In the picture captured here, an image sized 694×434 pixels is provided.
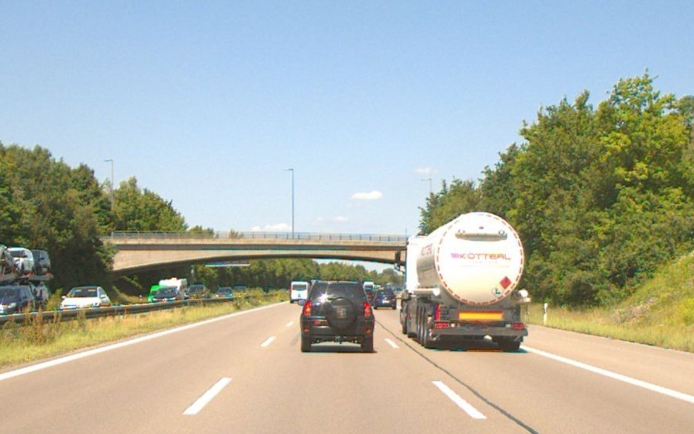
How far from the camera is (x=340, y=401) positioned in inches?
660

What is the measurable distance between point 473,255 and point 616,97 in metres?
40.2

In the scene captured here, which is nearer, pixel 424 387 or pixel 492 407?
pixel 492 407

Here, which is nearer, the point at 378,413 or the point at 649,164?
the point at 378,413

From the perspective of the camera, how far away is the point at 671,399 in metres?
18.1

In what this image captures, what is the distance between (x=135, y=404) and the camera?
52.7ft

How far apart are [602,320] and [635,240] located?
9923 mm

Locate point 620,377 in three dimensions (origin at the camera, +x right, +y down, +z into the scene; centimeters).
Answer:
(503, 281, 2287)

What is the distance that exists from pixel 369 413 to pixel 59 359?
37.5 feet

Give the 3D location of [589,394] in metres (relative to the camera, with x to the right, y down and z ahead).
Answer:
(3.67, 2.55, 18.78)

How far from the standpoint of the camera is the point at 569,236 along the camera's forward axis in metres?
69.3

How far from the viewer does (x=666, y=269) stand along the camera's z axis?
61.8m

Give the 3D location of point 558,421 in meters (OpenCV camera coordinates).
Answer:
(2.52, 2.31, 14.79)

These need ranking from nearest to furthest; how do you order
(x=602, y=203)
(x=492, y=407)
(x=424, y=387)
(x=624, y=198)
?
1. (x=492, y=407)
2. (x=424, y=387)
3. (x=624, y=198)
4. (x=602, y=203)

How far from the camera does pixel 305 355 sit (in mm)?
27866

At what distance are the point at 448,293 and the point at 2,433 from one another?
19.7 m

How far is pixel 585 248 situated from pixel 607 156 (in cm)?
512

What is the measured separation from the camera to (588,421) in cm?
1483

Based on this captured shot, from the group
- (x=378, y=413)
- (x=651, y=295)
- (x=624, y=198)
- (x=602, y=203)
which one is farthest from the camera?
(x=602, y=203)

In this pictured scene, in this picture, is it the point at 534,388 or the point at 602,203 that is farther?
the point at 602,203

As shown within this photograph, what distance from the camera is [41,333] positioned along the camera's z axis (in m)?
29.9

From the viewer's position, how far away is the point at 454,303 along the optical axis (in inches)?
1246

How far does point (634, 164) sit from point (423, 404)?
53.3 metres
